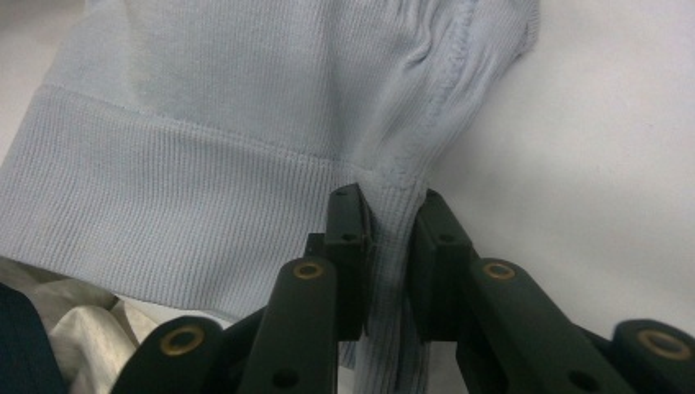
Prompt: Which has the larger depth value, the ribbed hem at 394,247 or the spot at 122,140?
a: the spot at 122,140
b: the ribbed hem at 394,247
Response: a

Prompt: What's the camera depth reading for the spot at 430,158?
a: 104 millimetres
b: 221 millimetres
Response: a

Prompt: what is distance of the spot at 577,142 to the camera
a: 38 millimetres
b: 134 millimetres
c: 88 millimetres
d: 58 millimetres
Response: b

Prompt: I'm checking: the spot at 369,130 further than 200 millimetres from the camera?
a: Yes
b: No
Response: b

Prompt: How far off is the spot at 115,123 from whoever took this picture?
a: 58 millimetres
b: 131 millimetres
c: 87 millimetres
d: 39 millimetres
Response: b

